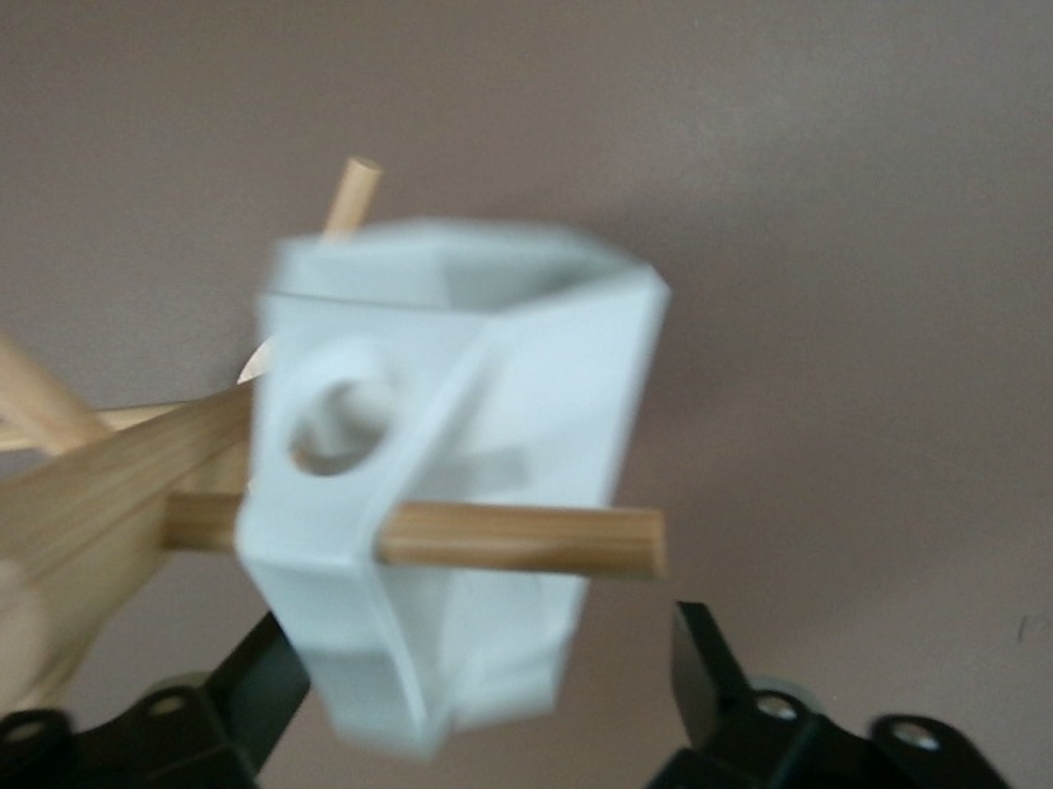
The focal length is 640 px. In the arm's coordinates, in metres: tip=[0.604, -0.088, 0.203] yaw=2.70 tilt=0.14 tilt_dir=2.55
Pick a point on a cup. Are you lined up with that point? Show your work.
Cup: at (486, 638)
Where the gripper would land: (491, 642)
Offset right in the picture ≈ -0.003 m
Offset up in the picture ≈ 0.008 m
Picture right, in the arm's axes = (cos(yaw), sin(yaw)) = (cos(2.70), sin(2.70)) = (-0.904, 0.427)
Picture up, in the arm's axes = (-sin(yaw), cos(yaw)) = (-0.427, -0.904)
Move = offset right · picture right + offset up · picture up = -0.003 · (-0.904, 0.427) + 0.008 · (-0.427, -0.904) = (-0.001, -0.009) m
New position = tip + move = (0.604, -0.088) + (-0.001, -0.009) = (0.603, -0.097) m
Length of the move = √((-0.001)² + (-0.009)²) = 0.009 m
Lined up (within 0.02 m)? 0.009 < 0.02, so yes
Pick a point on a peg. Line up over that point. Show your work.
Peg: at (527, 539)
Where the gripper would land: (491, 642)
Offset right in the picture ≈ 0.001 m
Offset up in the picture ≈ 0.050 m
Picture right, in the arm's axes = (cos(yaw), sin(yaw)) = (cos(2.70), sin(2.70)) = (-0.904, 0.427)
Picture up, in the arm's axes = (-sin(yaw), cos(yaw)) = (-0.427, -0.904)
Move = offset right · picture right + offset up · picture up = 0.001 · (-0.904, 0.427) + 0.050 · (-0.427, -0.904) = (-0.022, -0.045) m
New position = tip + move = (0.604, -0.088) + (-0.022, -0.045) = (0.582, -0.133) m
Length of the move = √((-0.022)² + (-0.045)²) = 0.050 m
Lined up already (within 0.02 m)? 0.050 ≥ 0.02, so no
